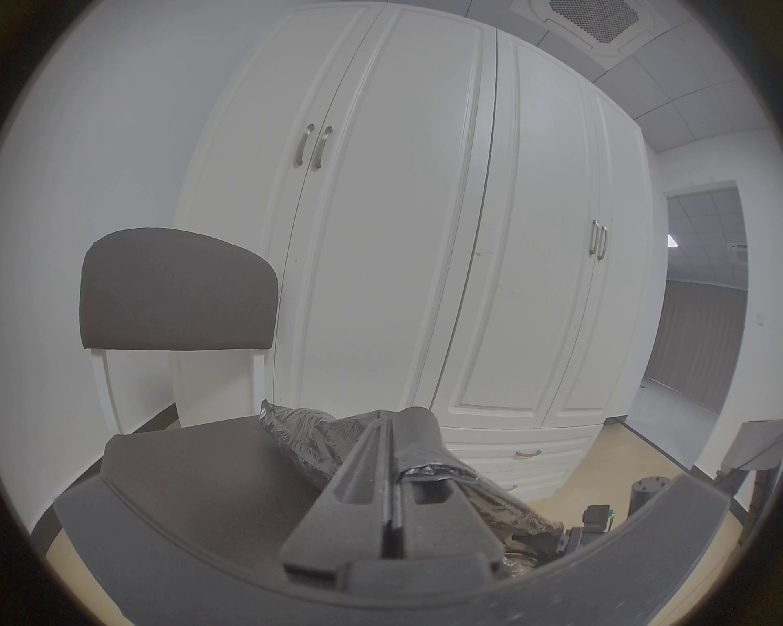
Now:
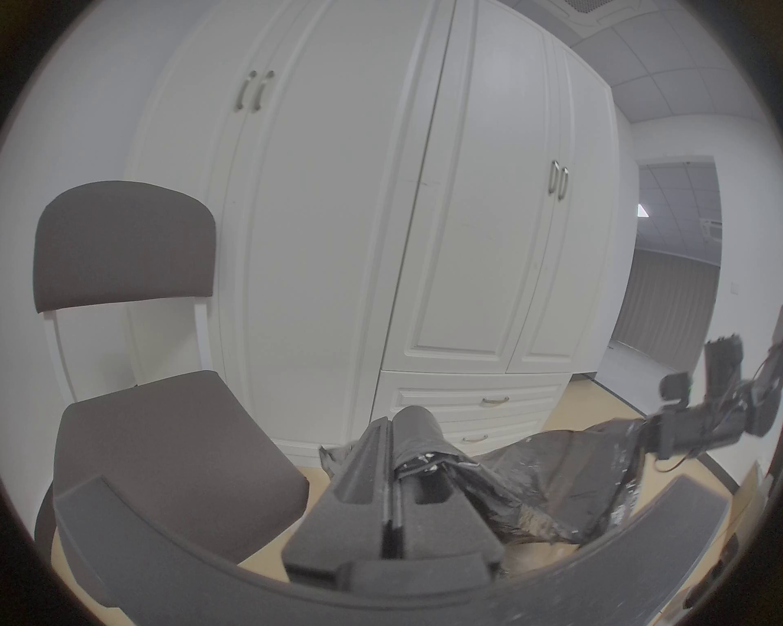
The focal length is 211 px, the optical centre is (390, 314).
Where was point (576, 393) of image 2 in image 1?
[606, 439]
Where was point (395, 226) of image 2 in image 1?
[450, 295]
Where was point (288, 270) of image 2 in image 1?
[346, 331]
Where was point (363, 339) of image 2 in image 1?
[412, 397]
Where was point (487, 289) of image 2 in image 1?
[529, 351]
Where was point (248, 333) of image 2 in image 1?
[302, 383]
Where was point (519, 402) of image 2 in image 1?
[551, 454]
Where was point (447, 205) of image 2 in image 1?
[497, 274]
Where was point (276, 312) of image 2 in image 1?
[332, 368]
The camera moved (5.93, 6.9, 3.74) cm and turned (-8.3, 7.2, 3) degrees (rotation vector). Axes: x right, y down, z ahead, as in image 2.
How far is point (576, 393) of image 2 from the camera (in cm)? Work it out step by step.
Same point in image 1: (606, 439)
Lens distortion: too large to triangulate
Estimated depth ≈ 139.2 cm
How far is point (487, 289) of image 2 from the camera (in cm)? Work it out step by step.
Same point in image 1: (529, 351)
Lens distortion: too large to triangulate
Estimated depth ≈ 50.2 cm
